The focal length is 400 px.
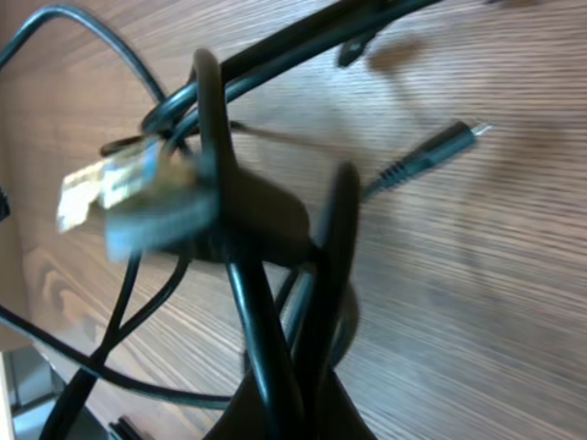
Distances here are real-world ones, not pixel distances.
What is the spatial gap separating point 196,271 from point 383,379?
0.192m

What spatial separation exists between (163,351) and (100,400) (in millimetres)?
252

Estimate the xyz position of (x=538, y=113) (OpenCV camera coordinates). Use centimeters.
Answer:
(10.4, -4.5, 16.6)

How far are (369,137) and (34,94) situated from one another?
22.09 inches

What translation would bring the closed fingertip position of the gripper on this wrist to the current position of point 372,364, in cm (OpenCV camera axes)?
(4.9, 5.5, 15.0)

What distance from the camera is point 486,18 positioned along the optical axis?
174 mm

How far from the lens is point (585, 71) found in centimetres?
15.4

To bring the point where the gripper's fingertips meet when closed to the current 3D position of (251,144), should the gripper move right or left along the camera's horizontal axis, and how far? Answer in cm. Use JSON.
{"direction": "left", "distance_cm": 3.0}

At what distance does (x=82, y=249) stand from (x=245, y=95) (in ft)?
1.258

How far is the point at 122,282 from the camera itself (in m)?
0.465

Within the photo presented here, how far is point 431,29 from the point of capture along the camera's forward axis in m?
0.191

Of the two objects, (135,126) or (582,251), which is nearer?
(582,251)

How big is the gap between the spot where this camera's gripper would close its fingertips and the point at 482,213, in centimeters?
13.5

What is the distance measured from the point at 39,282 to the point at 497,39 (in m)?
0.787

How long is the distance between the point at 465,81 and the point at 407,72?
0.030 metres

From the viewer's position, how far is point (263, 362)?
0.223 ft

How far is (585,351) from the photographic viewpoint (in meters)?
0.169

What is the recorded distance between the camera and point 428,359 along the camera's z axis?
8.60 inches

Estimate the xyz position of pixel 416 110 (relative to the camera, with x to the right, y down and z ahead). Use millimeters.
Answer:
(63, -56, 202)

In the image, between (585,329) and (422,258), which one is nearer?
(585,329)

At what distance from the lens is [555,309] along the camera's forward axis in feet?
0.569

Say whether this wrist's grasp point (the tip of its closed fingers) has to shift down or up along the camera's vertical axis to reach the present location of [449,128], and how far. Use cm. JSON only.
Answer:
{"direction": "up", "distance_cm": 7.9}

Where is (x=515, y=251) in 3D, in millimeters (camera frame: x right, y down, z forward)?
(102, 14, 181)

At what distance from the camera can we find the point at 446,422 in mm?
217

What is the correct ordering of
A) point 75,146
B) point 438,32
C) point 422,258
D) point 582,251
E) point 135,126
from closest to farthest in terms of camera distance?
point 582,251 < point 438,32 < point 422,258 < point 135,126 < point 75,146

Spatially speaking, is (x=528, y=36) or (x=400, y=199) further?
(x=400, y=199)

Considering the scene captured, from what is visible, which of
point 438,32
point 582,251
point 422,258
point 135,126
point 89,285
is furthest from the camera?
point 89,285
